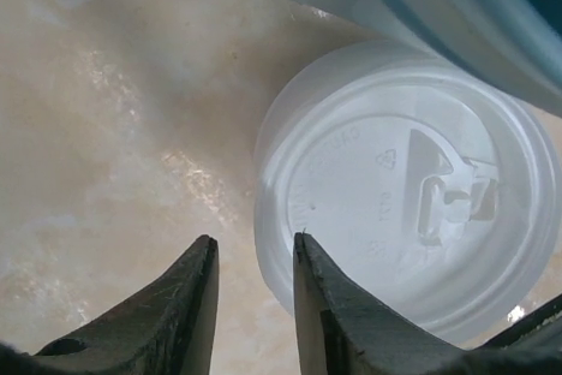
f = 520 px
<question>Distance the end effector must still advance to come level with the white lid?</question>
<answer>Estimated 3.6 cm.</answer>
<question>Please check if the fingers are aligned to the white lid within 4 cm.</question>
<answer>no</answer>
